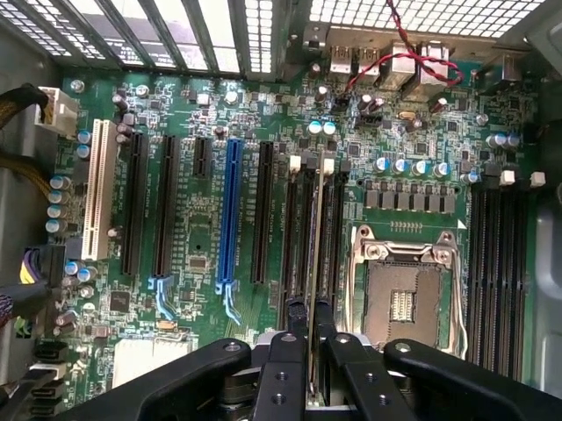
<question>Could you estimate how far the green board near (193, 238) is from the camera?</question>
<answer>Around 22 centimeters</answer>
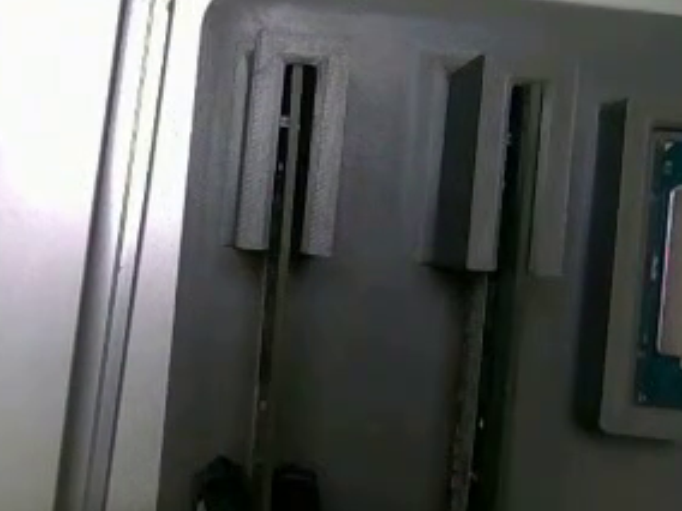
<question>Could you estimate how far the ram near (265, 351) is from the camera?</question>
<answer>Around 17 centimeters</answer>
